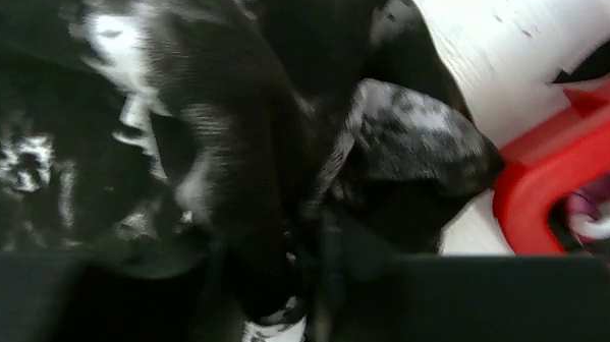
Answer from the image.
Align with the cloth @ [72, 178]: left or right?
left
